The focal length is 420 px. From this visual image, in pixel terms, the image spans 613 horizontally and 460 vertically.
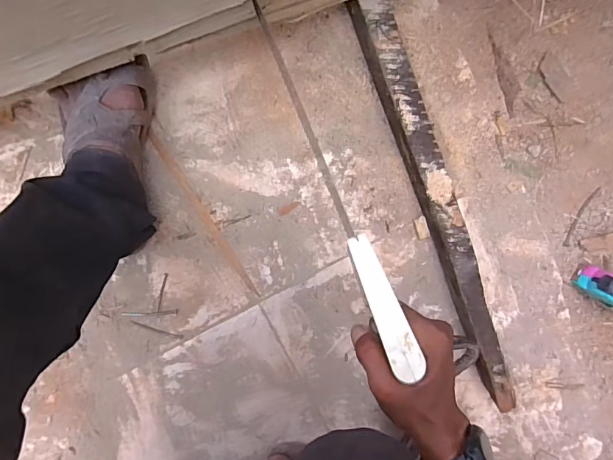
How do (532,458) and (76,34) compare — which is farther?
(532,458)

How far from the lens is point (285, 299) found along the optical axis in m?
0.57

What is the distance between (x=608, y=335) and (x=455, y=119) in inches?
15.22

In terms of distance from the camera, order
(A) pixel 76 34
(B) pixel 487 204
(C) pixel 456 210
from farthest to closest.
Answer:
(B) pixel 487 204, (C) pixel 456 210, (A) pixel 76 34

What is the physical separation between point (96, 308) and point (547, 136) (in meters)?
0.65

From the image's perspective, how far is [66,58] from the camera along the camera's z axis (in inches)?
15.73

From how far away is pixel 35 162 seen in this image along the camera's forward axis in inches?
21.59

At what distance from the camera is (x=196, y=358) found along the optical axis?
0.57 m

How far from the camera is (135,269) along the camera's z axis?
0.56 meters

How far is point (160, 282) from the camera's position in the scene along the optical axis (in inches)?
22.16

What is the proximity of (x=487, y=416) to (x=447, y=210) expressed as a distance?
316 millimetres

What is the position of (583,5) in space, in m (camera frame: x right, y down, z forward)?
(0.379, -0.307, 0.536)

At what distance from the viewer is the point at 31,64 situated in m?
0.39

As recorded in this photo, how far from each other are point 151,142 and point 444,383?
0.44m

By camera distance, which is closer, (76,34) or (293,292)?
(76,34)

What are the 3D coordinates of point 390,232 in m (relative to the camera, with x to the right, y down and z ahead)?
(0.115, 0.003, 0.560)

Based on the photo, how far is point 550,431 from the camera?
587 mm

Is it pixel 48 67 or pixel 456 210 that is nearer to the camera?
pixel 48 67

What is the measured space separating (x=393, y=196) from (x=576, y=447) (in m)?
0.46

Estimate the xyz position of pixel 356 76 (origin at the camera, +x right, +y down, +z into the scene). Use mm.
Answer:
(67, -202, 538)

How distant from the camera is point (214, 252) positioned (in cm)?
56.0

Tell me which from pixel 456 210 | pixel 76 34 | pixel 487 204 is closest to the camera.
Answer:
pixel 76 34

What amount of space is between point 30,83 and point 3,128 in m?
0.17
